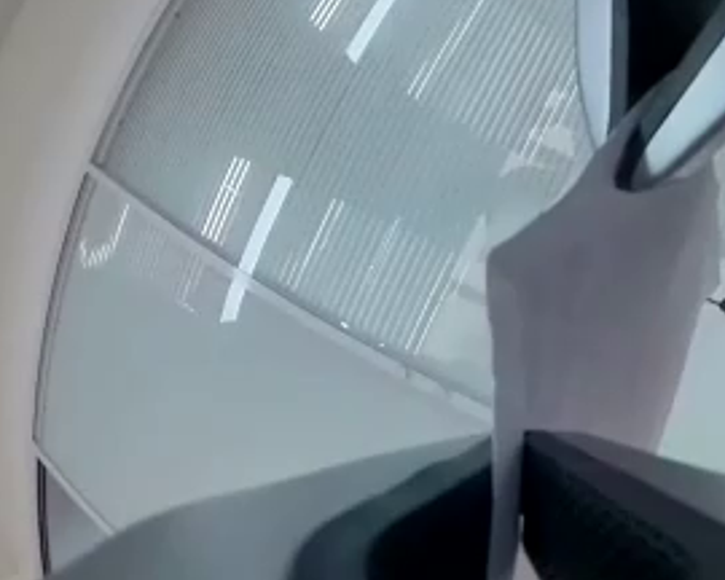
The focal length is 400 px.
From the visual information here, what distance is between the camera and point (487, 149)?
800 millimetres

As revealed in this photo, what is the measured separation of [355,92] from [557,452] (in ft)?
3.138

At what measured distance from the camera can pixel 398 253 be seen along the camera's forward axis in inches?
34.84

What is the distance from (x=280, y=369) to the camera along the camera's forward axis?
3.277 ft

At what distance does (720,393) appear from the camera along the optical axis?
32.1 centimetres

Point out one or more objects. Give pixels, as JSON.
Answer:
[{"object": "paper", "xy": [600, 320]}]

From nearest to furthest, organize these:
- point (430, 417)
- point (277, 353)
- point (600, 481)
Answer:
point (600, 481) < point (430, 417) < point (277, 353)

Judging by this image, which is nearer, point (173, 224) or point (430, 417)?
point (430, 417)

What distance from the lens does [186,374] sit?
110.2cm

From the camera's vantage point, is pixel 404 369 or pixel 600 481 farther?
pixel 404 369

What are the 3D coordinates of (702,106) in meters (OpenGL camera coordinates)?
(0.093, 0.053, -0.080)

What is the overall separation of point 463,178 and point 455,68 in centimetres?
26.0

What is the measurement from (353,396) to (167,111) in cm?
91.1

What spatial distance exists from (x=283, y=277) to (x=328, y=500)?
0.931 meters

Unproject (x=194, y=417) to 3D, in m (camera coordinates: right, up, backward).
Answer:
(-0.447, -0.330, -1.103)

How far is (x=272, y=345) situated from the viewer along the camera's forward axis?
39.47 inches

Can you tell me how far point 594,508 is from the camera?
0.211ft

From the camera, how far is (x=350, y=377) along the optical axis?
93.8 centimetres
